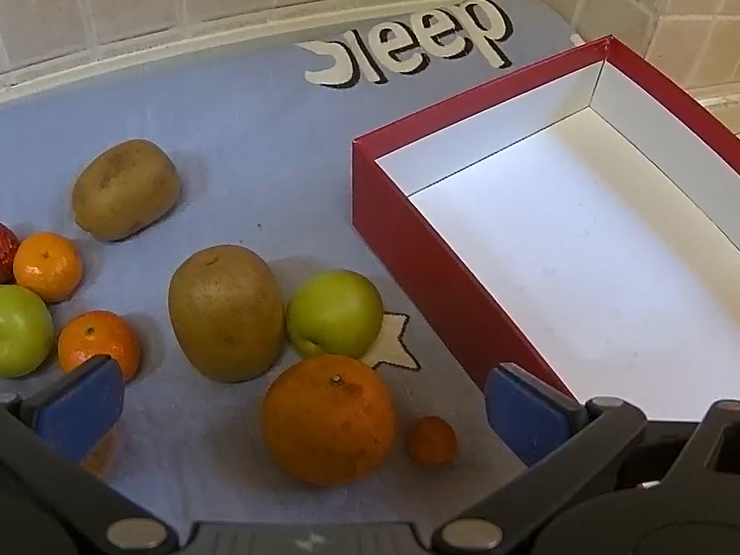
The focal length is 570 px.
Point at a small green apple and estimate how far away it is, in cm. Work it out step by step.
Location: (335, 313)
Endpoints: (286, 312), (384, 315)
Size in the image = sqrt((384 - 286)^2 + (315 - 312)^2) = 98 px
Actual size: about 4.7 cm
Depth = focal length * actual size / size in the image = 570 * 4.7 / 98 = 27.3 cm
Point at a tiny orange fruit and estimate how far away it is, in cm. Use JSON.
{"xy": [431, 439], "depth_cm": 24.6}
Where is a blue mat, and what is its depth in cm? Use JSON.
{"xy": [228, 113], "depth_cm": 40.6}
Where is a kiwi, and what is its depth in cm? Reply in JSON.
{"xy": [225, 311], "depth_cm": 24.8}
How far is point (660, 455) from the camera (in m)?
0.073
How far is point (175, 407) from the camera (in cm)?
26.9
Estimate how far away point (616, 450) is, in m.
0.069
